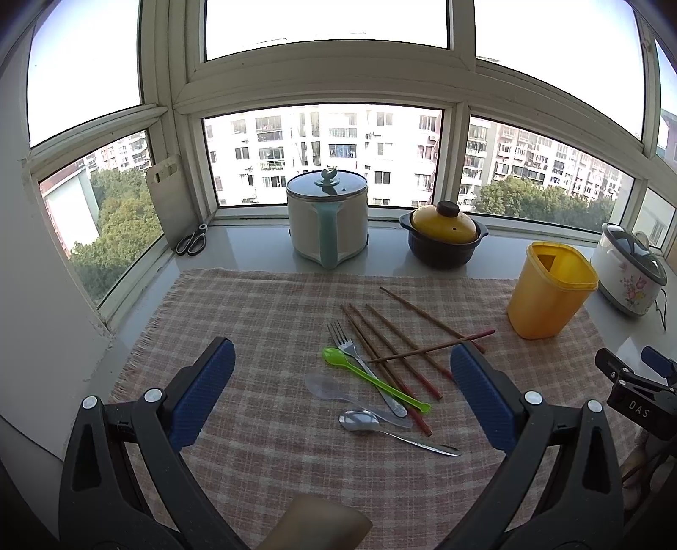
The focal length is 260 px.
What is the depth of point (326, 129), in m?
0.58
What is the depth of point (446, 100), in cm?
46.3
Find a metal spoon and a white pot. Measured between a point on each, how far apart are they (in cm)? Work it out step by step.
Metal spoon: pixel (356, 421), depth ≈ 28.5 cm
White pot: pixel (328, 201), depth ≈ 45.1 cm
Offset across the image ≈ 31.0 cm
Depth offset = 45.1 − 28.5 = 16.6 cm
Total distance = √(offset across the image² + depth offset²) = √(31.0² + 16.6²) = 35.2 cm
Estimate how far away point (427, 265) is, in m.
0.53
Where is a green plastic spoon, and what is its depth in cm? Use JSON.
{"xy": [332, 356], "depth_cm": 36.0}
